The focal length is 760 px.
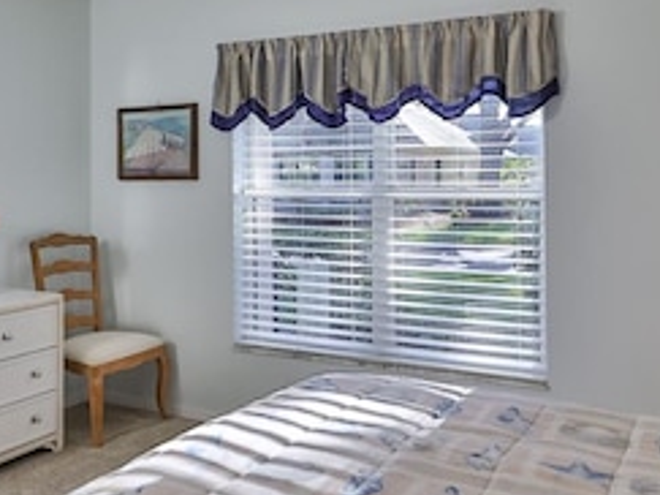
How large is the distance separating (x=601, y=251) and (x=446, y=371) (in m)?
0.93

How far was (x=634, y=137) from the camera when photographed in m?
3.16

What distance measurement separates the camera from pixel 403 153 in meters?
3.69

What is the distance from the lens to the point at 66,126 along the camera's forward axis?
14.4ft

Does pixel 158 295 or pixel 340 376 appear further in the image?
pixel 158 295

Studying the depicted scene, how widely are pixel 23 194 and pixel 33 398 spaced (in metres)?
1.15

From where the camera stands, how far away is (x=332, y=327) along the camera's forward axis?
3.97 m

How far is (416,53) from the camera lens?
11.4 feet

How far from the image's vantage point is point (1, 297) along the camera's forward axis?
373 cm

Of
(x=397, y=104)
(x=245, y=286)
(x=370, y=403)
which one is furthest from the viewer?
(x=245, y=286)

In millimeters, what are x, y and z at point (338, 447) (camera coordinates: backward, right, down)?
(-2096, 23, 526)

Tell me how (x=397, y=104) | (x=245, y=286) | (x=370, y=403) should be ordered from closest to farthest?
(x=370, y=403), (x=397, y=104), (x=245, y=286)

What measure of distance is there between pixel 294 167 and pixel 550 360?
1.59 m

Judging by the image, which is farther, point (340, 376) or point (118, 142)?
point (118, 142)

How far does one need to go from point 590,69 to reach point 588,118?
210 mm

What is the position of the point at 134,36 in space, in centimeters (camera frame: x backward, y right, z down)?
(-435, -114, -124)

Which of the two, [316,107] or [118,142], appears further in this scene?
[118,142]

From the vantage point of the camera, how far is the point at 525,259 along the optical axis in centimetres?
347

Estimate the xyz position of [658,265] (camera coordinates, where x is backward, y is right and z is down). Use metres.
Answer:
(-3.17, 1.37, 0.06)

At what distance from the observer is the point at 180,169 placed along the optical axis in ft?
13.9

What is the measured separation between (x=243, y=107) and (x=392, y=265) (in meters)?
1.13

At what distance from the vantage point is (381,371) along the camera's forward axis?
150 inches

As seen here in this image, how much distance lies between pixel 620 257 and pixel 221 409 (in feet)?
7.45
